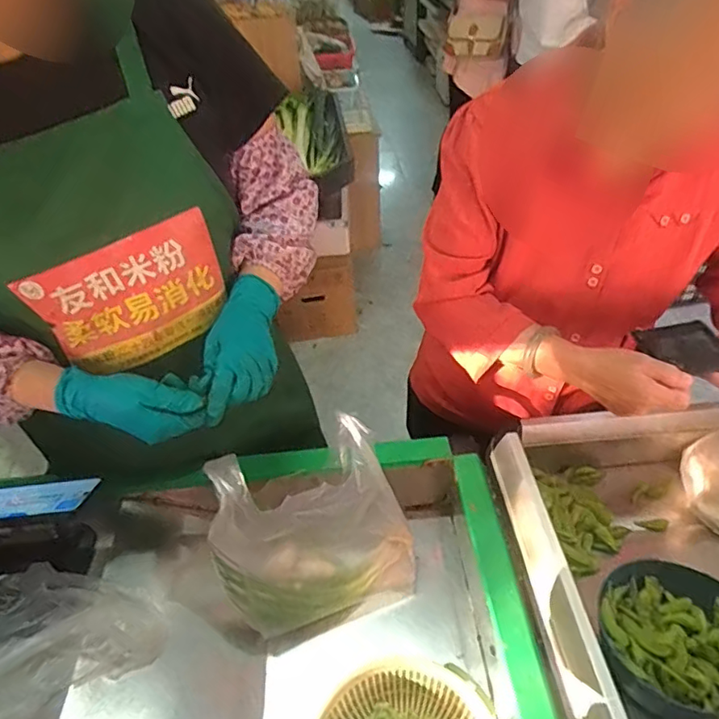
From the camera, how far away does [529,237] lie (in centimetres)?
71.4

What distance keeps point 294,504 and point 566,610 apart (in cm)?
32.4

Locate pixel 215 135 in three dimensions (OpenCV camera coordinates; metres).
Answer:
(-0.172, -0.268, 0.660)

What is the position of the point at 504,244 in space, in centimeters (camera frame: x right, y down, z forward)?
(19.1, -15.2, 72.0)

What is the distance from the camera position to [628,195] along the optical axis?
0.661 meters

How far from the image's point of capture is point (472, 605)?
74.8cm

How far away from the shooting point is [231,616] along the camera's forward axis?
78.3 cm

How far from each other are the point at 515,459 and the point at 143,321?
49.2 cm

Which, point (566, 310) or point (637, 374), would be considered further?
point (566, 310)

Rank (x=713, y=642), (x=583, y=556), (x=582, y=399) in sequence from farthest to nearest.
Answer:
(x=582, y=399) → (x=583, y=556) → (x=713, y=642)

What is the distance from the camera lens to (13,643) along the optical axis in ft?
2.010

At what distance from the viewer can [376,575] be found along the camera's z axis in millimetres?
757

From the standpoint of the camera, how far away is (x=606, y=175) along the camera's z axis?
649 mm

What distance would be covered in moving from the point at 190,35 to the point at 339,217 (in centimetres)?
142.5

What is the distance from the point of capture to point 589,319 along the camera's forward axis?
2.469ft

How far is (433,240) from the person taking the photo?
0.713 m

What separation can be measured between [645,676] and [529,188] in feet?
1.764

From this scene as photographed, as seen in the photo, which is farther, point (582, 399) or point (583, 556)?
point (582, 399)

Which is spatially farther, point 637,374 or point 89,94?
point 89,94

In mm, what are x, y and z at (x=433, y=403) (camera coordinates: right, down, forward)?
(137, 80, 1009)

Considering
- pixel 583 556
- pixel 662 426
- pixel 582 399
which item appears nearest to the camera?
pixel 583 556

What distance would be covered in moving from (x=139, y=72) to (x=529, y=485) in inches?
25.10

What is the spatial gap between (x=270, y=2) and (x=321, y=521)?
6.538ft
